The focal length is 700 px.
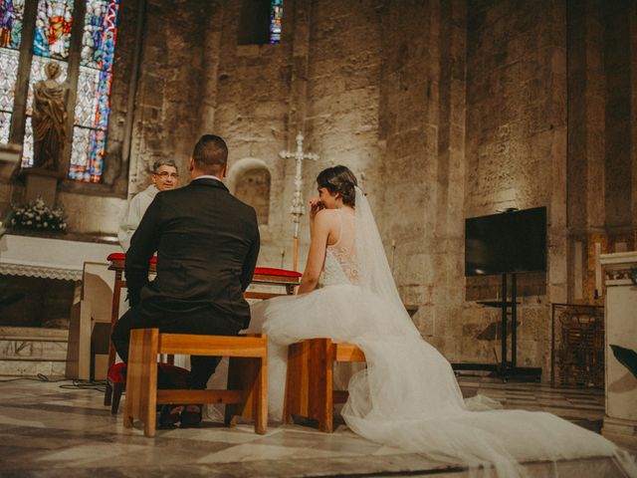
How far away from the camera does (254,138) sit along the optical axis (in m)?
12.6

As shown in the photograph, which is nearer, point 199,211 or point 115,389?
point 199,211

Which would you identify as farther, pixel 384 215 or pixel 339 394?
pixel 384 215

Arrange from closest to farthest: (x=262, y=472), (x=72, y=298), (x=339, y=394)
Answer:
(x=262, y=472)
(x=339, y=394)
(x=72, y=298)

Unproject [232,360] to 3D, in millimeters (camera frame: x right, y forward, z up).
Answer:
(-472, 3811, -668)

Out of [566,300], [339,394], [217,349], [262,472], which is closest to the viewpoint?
[262,472]

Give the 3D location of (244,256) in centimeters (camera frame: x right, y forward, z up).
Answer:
(-39, 367, -9)

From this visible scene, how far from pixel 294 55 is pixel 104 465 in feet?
36.2

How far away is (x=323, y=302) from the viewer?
393cm

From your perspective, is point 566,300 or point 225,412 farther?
point 566,300

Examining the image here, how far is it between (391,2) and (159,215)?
940 centimetres

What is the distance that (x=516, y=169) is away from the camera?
33.1 feet

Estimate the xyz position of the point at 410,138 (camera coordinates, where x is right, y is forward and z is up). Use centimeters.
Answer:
(145, 1099, 158)

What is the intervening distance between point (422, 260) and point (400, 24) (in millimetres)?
4032

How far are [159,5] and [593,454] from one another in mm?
11633

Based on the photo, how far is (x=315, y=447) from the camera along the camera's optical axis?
10.0 ft

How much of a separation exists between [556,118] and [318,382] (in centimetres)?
727

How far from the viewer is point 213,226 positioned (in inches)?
138

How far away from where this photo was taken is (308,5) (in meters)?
12.8

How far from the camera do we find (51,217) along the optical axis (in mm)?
10938

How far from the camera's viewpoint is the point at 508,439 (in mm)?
3039

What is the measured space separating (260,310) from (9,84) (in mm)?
9536

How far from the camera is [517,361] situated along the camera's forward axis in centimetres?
953
